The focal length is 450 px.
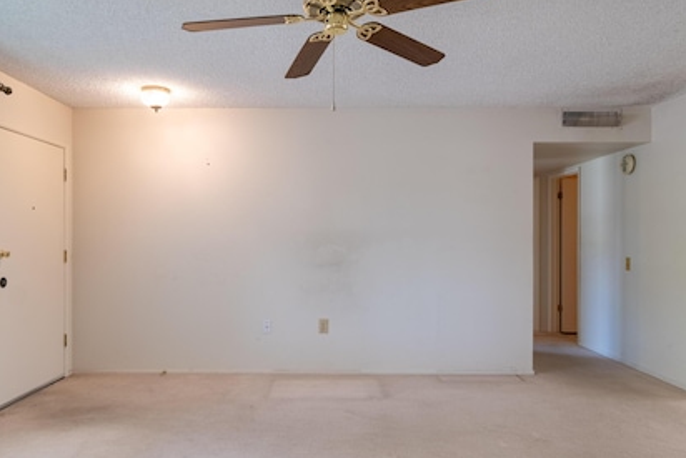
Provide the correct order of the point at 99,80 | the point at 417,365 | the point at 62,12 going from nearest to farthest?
the point at 62,12 < the point at 99,80 < the point at 417,365

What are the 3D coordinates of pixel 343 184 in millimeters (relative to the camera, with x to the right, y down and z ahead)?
(10, -417, 4232)

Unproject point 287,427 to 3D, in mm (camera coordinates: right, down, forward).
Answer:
(-361, 1287, 2937)

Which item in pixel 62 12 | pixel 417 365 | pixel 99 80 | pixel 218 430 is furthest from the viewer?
pixel 417 365

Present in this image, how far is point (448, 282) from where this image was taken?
4213 millimetres

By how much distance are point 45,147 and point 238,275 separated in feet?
6.31

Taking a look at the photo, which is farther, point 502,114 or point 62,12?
point 502,114

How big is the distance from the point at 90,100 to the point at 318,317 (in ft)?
9.05

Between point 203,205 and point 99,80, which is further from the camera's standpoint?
point 203,205

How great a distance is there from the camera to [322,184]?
4228 mm

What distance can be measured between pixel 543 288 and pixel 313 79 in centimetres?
457

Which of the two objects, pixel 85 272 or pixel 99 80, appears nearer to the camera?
pixel 99 80

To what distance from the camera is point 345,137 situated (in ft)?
13.9

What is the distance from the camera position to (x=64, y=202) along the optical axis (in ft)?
13.3

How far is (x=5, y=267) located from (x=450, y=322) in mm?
3615

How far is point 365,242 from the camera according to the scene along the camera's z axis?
4233 millimetres

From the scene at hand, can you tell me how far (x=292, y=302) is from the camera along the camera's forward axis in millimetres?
4204

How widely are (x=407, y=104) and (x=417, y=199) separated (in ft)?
2.82

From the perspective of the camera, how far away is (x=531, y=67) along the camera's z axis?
317 centimetres

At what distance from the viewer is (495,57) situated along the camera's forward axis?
2.99 metres

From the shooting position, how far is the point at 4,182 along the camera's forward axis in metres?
3.29

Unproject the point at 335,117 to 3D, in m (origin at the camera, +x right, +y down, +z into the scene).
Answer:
(-0.07, -1.03, 4.22)

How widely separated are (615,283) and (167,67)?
4.61 meters
